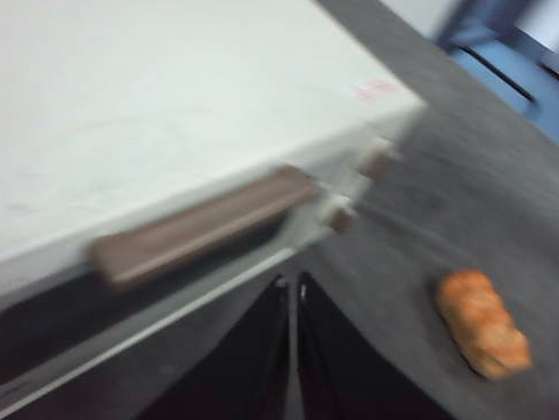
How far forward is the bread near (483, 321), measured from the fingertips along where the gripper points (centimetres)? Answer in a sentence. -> In the pointing direction, the distance still to close between the jaws and the bread near (483, 321) is 31.1 cm.
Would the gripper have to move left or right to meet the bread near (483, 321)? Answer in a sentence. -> In this image, the bread near (483, 321) sits on the gripper's right.
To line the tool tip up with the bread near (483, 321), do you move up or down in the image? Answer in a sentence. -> To line up on the bread near (483, 321), the camera view shows the gripper should go down.
